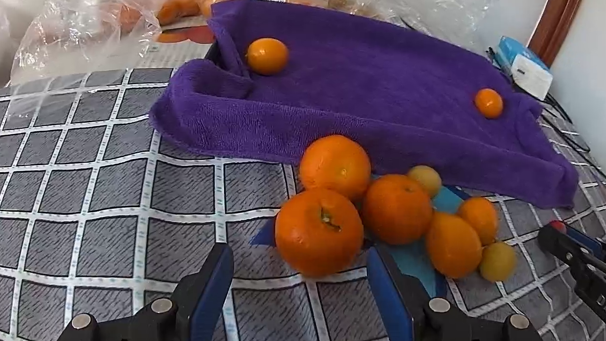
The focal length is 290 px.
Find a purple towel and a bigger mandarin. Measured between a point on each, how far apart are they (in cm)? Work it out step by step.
Purple towel: pixel (394, 89), depth ≈ 25.4 cm
Bigger mandarin: pixel (319, 233), depth ≈ 11.7 cm
Offset across the image ≈ 13.2 cm
Depth offset = 25.4 - 11.7 = 13.7 cm
Distance = sqrt(offset across the image^2 + depth offset^2) = sqrt(13.2^2 + 13.7^2) = 19.0 cm
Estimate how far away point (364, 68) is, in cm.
27.0
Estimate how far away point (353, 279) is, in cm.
13.7
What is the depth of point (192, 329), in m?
0.066
